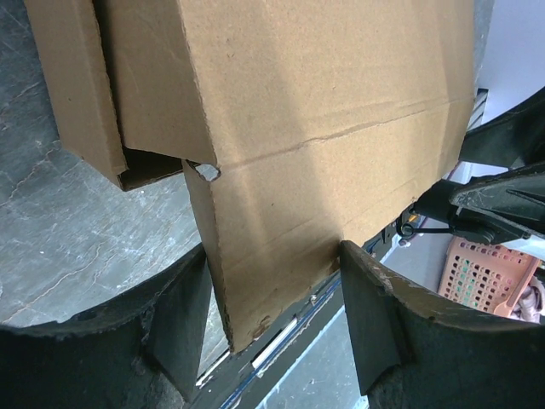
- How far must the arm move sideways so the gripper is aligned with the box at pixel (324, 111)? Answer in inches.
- Right: 0.8 inches.
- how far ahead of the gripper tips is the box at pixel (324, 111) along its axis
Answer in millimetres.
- 23 millimetres.
